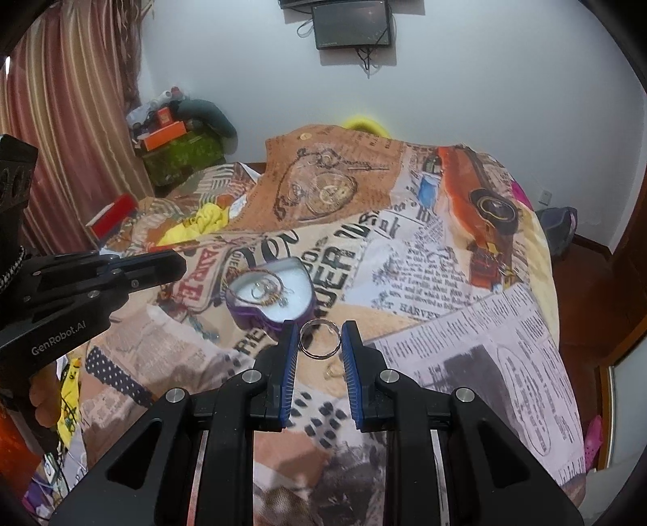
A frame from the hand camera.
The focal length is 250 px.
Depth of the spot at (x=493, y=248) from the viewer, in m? 0.45 metres
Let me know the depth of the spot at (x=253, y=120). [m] 1.43 metres
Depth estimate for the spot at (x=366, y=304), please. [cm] 28 centimetres
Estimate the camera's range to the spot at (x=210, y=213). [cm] 65 centimetres
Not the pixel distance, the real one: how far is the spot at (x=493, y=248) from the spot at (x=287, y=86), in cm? 140 centimetres
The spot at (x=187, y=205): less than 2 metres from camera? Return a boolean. true
